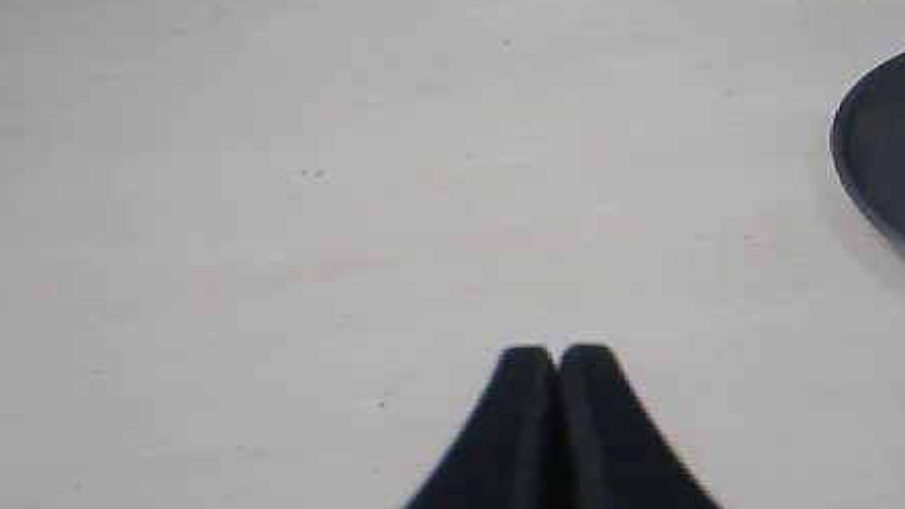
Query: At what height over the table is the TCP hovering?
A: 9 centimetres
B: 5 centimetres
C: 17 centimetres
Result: C
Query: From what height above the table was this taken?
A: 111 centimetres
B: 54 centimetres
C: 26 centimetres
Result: C
